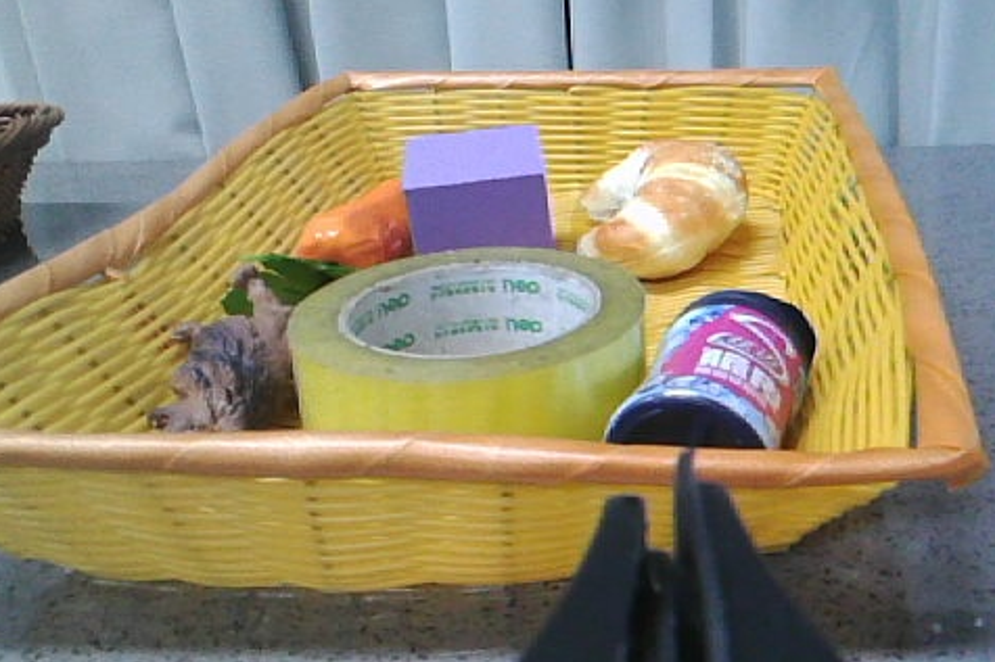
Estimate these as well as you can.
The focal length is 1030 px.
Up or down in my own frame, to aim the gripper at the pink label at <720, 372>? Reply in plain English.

In the gripper's own frame, pointing straight at the pink label at <720, 372> requires the gripper to move down.

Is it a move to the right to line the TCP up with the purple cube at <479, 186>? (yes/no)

no

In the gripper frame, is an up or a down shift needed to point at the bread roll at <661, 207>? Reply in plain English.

In the gripper's own frame, the vertical direction toward the bread roll at <661, 207> is down.

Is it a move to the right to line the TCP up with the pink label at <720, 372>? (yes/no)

yes

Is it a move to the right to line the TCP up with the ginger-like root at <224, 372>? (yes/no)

no

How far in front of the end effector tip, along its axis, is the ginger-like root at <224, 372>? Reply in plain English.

Along the gripper's pointing direction, the ginger-like root at <224, 372> lies ahead of the fingertips by 20.3 centimetres.

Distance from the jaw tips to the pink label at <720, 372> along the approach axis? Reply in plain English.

Along the tool axis, the pink label at <720, 372> sits beyond the tool tip by 16.0 centimetres.

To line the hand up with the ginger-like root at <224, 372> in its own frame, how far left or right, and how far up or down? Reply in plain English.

The in-plane displacement from the gripper axis to the ginger-like root at <224, 372> amounts to 14.1 centimetres to the left and 7.1 centimetres down.

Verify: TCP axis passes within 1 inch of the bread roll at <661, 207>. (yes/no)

no

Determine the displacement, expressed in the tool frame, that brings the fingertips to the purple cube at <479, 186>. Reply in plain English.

In the end effector's own frame, reaching the purple cube at <479, 186> takes a move of 7.8 centimetres to the left, 4.2 centimetres down and 32.6 centimetres forward.

